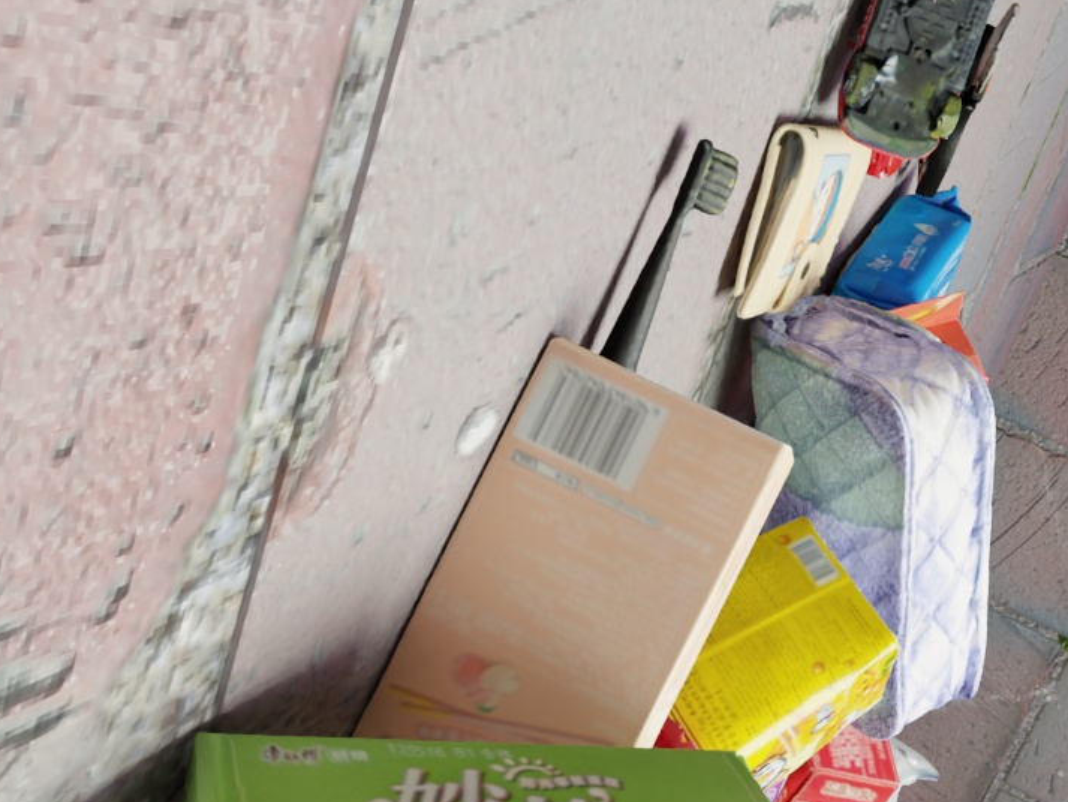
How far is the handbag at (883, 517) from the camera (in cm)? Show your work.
Opposite edges: (832, 296), (891, 738)
Actual size ≈ 21.7 cm
Apparent size = √((891 − 832)² + (738 − 296)²) = 446 px
Focal length ≈ 1370 px
Depth = focal length × actual size ÷ apparent size = 1370 × 21.7 ÷ 446 = 66.7 cm
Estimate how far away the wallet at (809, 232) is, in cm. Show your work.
Opposite edges: (827, 126), (772, 312)
Actual size ≈ 8.7 cm
Apparent size = √((827 − 772)² + (312 − 126)²) = 194 px
Depth = focal length × actual size ÷ apparent size = 1370 × 8.7 ÷ 194 = 61.4 cm
